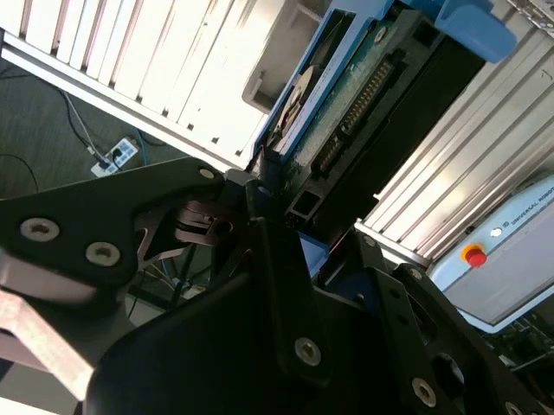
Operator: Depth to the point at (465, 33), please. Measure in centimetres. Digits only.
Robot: 8.7
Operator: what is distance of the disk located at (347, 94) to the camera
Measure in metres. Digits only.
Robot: 0.114
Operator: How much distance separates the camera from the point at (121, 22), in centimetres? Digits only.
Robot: 43.3
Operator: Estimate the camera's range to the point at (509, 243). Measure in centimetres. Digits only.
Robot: 55.2
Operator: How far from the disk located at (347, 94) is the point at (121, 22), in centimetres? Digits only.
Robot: 43.5
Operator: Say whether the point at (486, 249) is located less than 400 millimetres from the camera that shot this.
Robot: No
